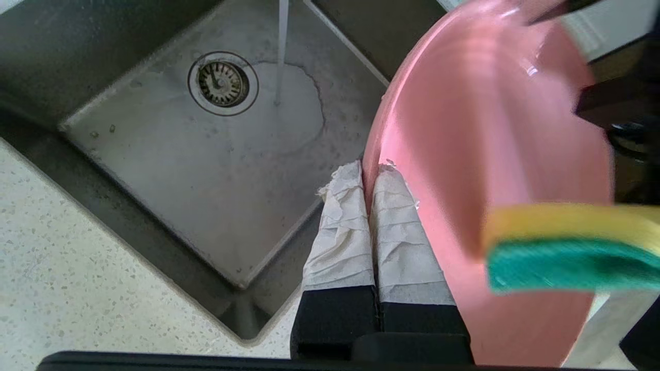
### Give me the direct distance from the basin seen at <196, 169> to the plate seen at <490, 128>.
Close to 484 mm.

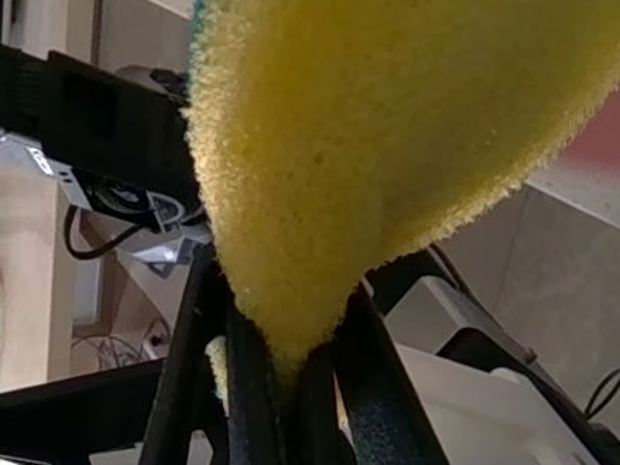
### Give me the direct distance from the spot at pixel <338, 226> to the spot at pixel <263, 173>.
Close to 11 mm.

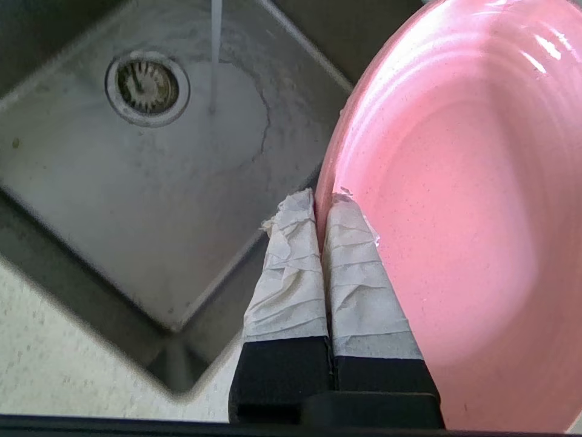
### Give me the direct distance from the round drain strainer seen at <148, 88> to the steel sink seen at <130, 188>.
Close to 152 mm.

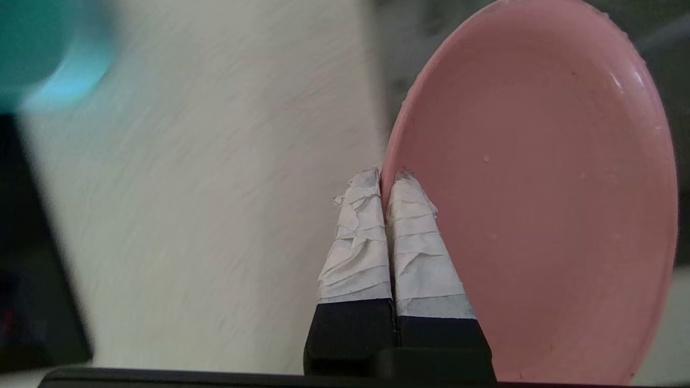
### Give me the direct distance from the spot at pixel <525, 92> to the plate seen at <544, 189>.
Close to 51 mm.

